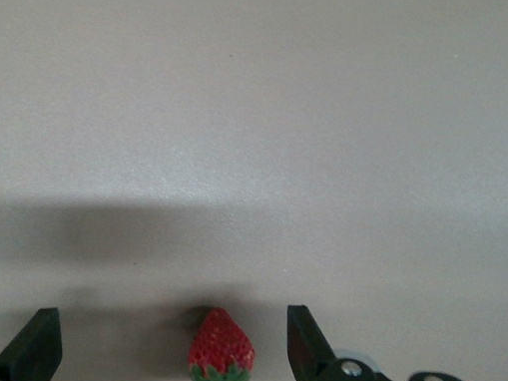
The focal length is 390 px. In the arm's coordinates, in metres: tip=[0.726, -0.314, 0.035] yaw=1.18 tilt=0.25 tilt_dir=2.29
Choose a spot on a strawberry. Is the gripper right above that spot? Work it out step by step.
Strawberry: at (221, 354)
Spot straight below the gripper: (170, 296)
Error right in the image ≈ 0.022 m
Error up in the image ≈ -0.021 m
Image right, in the arm's axes = (cos(yaw), sin(yaw)) = (cos(1.18), sin(1.18)) = (0.381, 0.925)
Image up, in the arm's axes = (-sin(yaw), cos(yaw)) = (-0.925, 0.381)
Move = error right × image right + error up × image up = 0.022 × (0.381, 0.925) + (-0.021) × (-0.925, 0.381) = (0.028, 0.012) m
Target = tip + move = (0.726, -0.314) + (0.028, 0.012) = (0.754, -0.302) m
Distance to move = √(0.028² + 0.012²) = 0.030 m
Lined up (within 0.02 m)? 0.030 ≥ 0.02, so no
